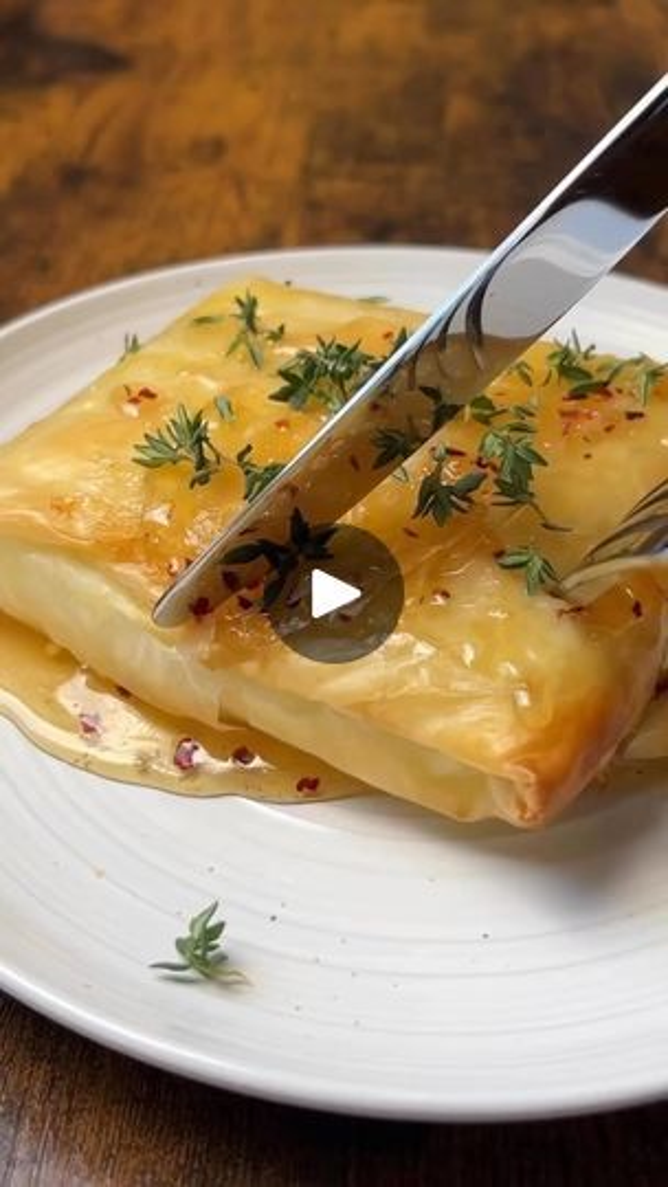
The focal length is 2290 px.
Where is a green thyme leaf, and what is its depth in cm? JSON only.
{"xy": [324, 374], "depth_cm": 46.1}
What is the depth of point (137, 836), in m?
0.42
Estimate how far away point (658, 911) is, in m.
0.40
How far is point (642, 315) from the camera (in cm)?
55.0
